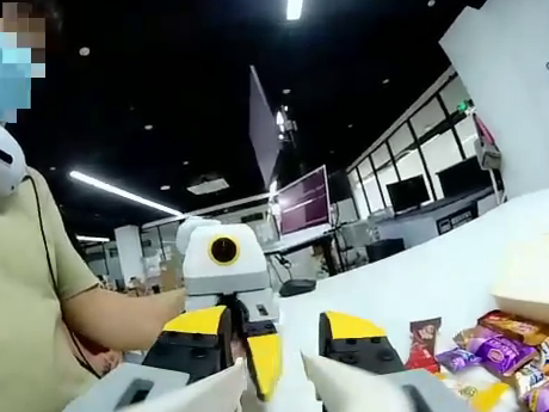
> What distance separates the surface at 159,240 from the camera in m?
4.88 m
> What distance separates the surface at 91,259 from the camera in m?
4.33 m
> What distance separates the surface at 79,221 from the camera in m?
4.14 m
